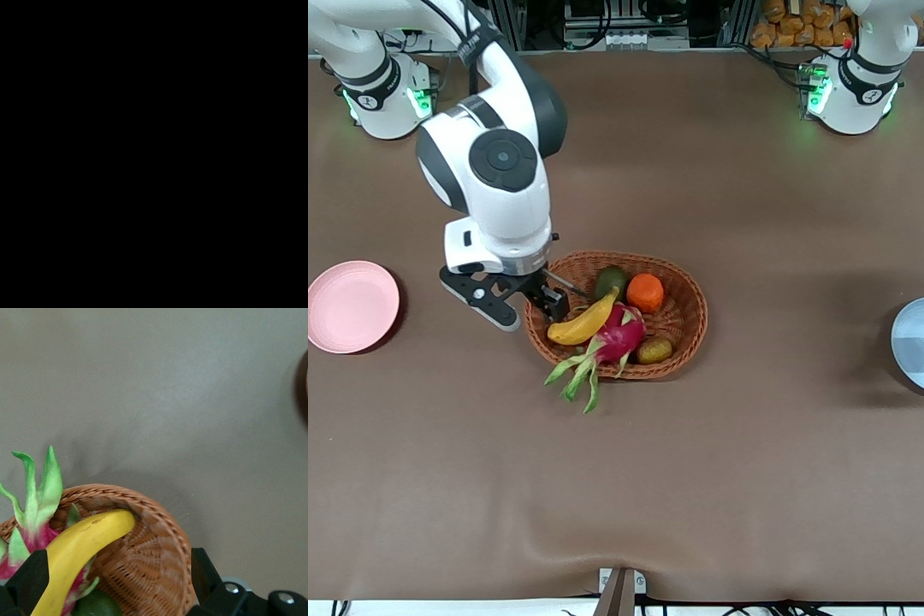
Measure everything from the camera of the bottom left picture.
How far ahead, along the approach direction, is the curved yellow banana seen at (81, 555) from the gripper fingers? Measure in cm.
7.8 centimetres.
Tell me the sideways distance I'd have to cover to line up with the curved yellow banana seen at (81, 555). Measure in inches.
Left: 1.7 inches.
